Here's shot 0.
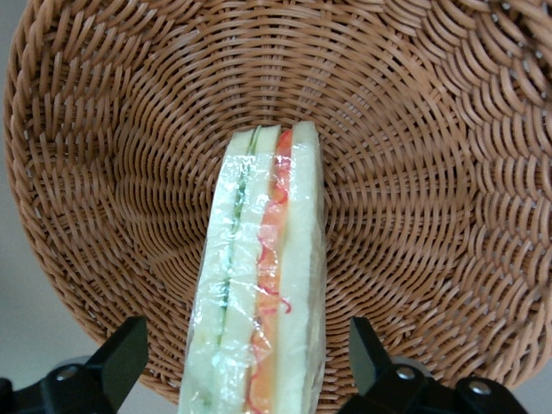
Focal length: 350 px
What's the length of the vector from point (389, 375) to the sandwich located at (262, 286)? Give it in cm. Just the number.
5.7
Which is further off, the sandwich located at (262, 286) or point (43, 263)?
point (43, 263)
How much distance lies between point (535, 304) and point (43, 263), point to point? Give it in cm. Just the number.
26.8
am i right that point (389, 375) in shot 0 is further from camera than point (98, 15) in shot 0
no
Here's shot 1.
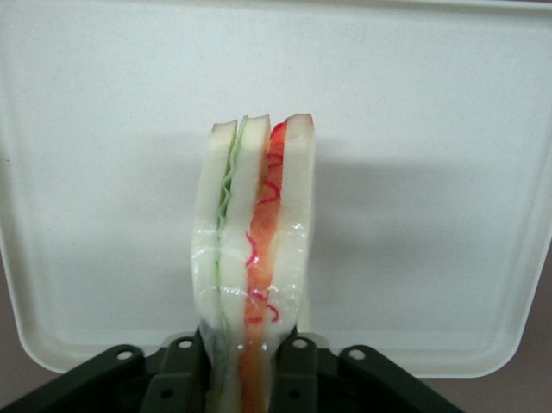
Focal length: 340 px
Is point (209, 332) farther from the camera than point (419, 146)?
no
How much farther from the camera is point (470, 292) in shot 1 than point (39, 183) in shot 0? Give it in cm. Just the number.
5.9
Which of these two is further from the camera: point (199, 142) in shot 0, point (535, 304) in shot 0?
point (199, 142) in shot 0
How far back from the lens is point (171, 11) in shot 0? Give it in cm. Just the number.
17.6
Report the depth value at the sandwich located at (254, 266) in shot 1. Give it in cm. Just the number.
11.9
